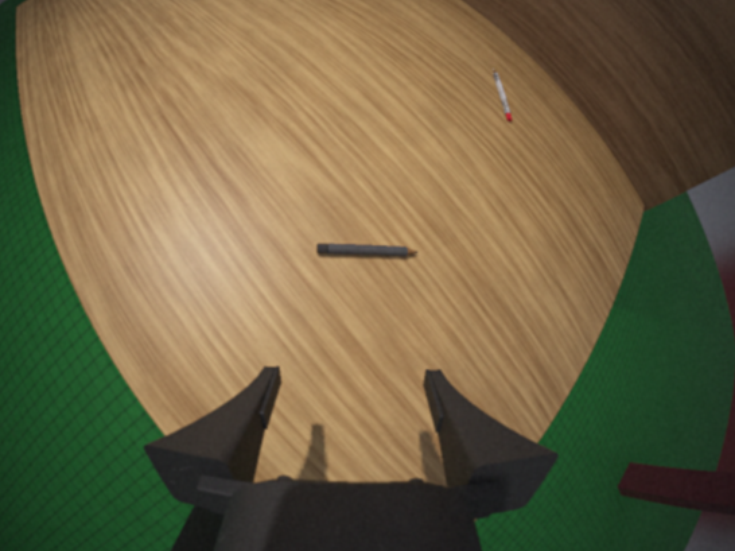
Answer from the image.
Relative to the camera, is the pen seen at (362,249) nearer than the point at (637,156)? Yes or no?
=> Yes.
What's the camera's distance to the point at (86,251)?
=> The point at (86,251) sits about 0.202 m away.
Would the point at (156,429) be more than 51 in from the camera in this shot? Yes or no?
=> No.
